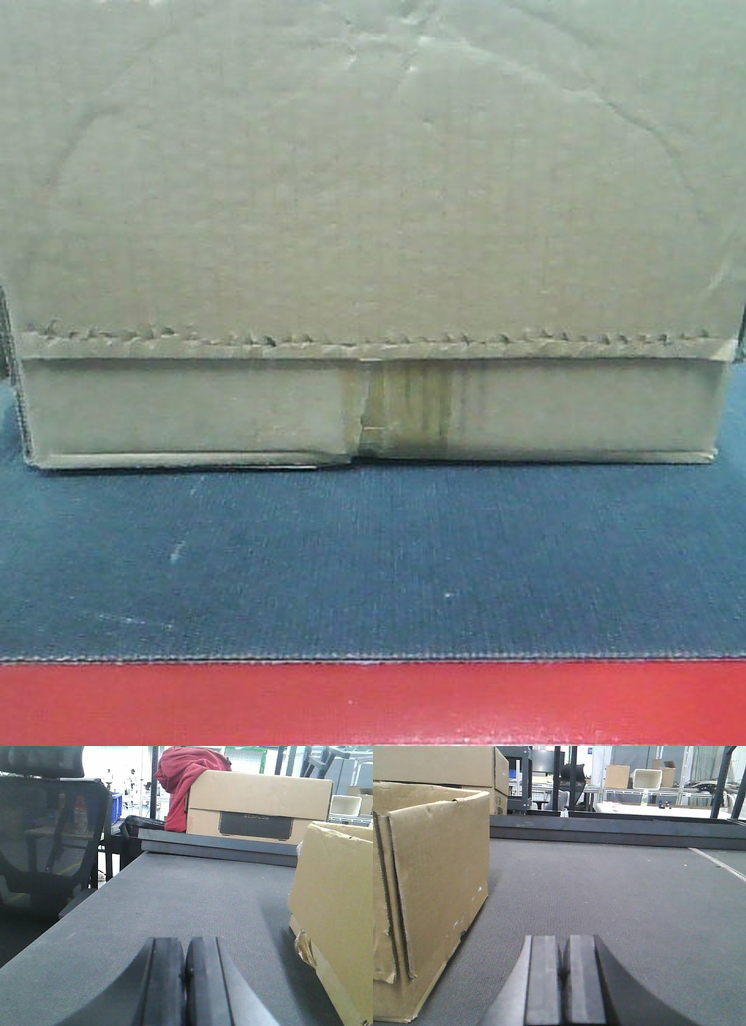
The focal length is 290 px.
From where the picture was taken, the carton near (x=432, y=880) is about eleven inches away.
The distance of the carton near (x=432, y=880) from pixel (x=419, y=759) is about thirty-three inches.
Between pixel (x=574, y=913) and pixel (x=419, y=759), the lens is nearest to pixel (x=574, y=913).
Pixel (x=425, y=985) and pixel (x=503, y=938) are five inches apart.
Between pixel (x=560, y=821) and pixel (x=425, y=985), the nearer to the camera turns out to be pixel (x=425, y=985).
